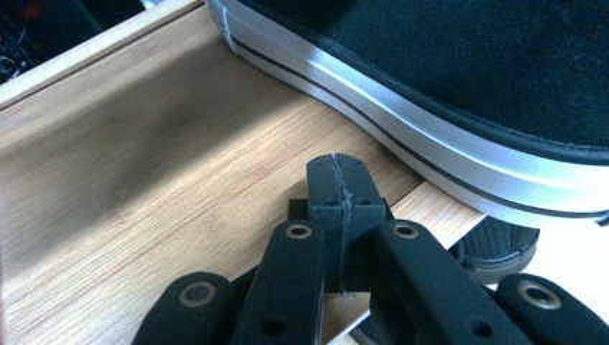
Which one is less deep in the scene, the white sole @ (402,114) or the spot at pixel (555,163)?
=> the spot at pixel (555,163)
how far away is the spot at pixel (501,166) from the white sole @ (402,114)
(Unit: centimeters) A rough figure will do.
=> about 4 centimeters
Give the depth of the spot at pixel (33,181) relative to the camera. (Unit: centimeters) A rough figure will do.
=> about 15 centimeters
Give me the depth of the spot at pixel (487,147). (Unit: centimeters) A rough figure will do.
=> about 10 centimeters
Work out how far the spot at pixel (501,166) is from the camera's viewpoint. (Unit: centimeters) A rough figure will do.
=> about 10 centimeters
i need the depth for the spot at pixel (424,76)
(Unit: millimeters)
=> about 110 millimeters
